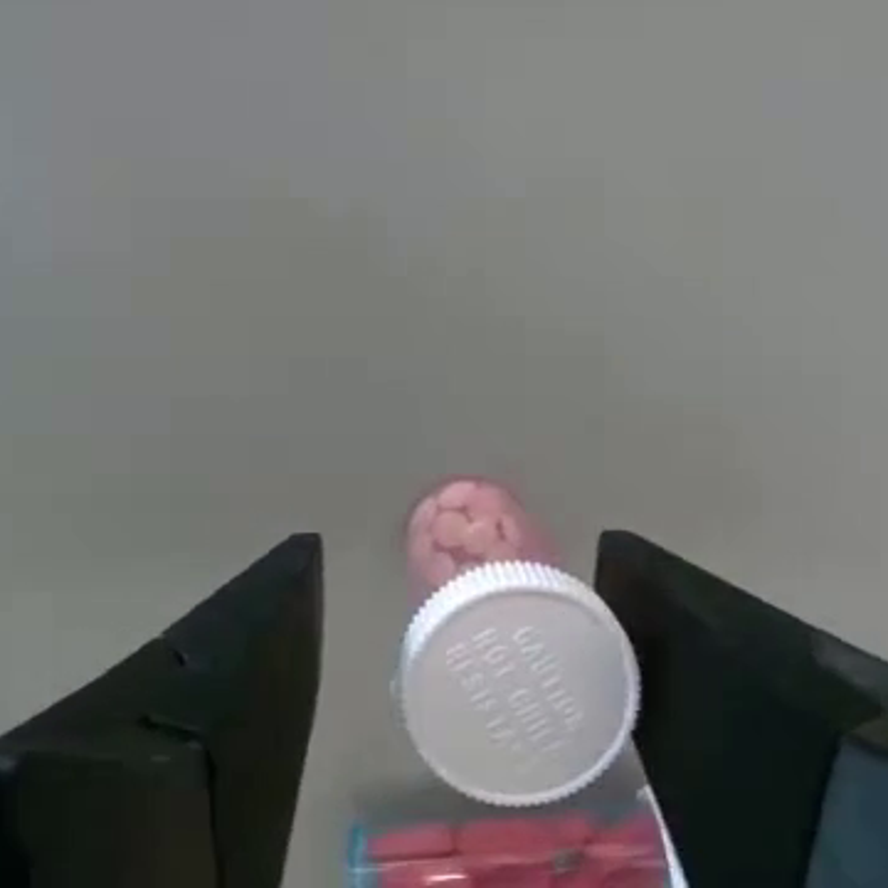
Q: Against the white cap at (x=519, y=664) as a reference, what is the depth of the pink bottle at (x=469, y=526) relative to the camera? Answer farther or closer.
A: farther
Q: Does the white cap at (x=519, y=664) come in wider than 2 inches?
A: nope
